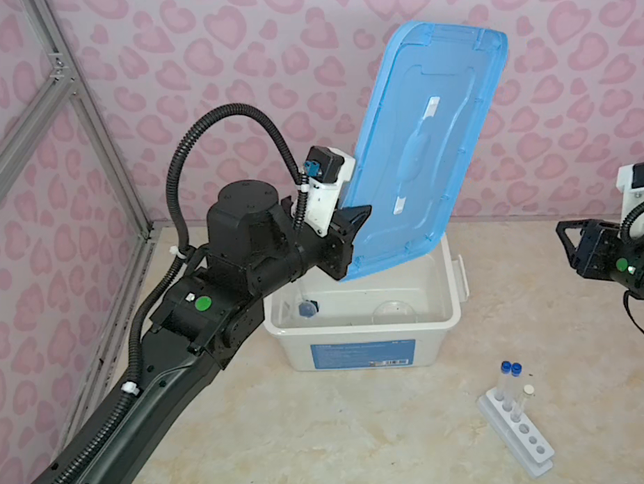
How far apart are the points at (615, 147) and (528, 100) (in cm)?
24.5
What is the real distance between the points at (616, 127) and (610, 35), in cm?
20.9
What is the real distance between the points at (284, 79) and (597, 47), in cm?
58.4
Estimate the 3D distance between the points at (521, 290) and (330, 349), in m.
0.450
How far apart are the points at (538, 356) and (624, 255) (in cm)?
44.7
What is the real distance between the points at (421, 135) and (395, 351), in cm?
40.3
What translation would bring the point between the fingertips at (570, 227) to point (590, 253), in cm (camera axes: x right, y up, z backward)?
-1.6, -3.9, 10.1
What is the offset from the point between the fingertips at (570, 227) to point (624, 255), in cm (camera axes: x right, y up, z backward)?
1.7, -4.0, 11.4
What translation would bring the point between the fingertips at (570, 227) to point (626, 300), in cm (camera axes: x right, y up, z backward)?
2.9, -9.4, 9.3
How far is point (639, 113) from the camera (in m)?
1.054
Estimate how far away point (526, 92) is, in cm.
101.6
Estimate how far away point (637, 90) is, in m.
1.022
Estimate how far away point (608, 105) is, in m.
1.042
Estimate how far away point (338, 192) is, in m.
0.560
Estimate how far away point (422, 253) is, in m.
0.810
